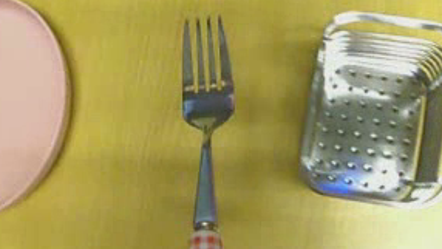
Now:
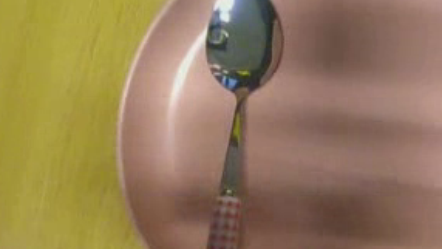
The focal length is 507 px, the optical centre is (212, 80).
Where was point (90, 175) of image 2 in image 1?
out of view
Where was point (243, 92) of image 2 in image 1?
out of view
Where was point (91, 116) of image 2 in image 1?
out of view
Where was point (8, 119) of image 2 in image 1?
out of view
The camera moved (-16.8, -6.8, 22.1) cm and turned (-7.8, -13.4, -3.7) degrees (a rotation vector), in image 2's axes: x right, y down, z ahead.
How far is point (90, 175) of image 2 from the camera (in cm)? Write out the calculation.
Same point in image 1: out of view, so can't triangulate
Estimated depth: about 29.0 cm
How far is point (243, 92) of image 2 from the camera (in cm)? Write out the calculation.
Same point in image 1: out of view, so can't triangulate
Estimated depth: about 24.4 cm
